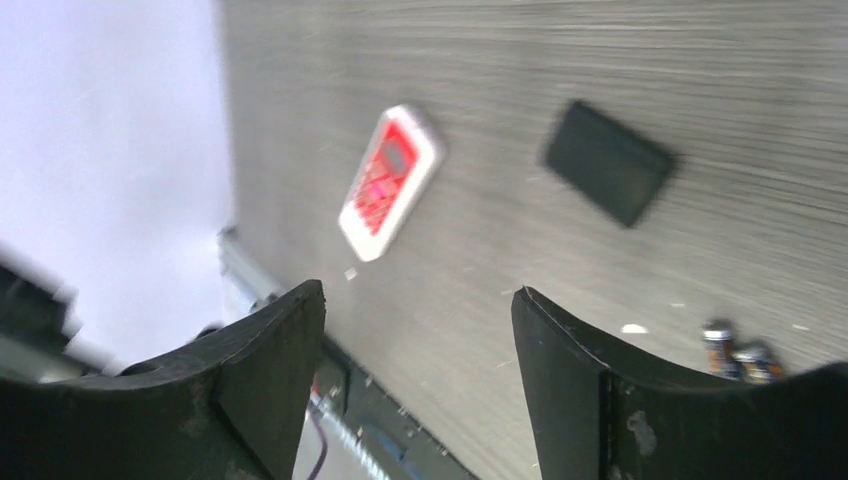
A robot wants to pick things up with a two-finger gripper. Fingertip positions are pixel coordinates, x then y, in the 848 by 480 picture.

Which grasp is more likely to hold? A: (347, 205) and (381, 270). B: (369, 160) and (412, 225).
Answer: B

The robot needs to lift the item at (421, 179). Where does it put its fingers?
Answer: [[375, 123], [443, 197]]

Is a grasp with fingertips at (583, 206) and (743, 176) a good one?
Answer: No

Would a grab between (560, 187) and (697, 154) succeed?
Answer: No

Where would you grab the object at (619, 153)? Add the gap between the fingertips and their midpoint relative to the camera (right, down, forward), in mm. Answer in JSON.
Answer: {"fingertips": [[569, 222], [659, 95]], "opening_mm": 75, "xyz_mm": [90, -37, 211]}

